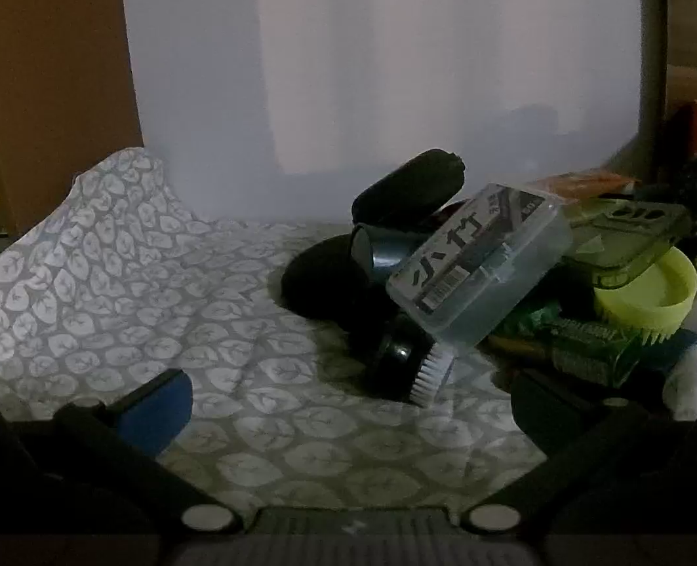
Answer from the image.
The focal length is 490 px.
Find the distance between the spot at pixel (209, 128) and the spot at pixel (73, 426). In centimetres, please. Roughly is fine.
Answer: Approx. 40 centimetres.
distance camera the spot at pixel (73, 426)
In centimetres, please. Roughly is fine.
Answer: Approx. 8 centimetres.
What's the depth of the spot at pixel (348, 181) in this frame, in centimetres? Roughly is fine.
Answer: Approx. 44 centimetres.
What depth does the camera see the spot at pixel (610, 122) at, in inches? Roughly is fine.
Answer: Approx. 15 inches.
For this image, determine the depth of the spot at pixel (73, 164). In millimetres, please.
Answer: Approx. 342 millimetres.
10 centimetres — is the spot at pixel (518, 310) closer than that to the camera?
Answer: No.
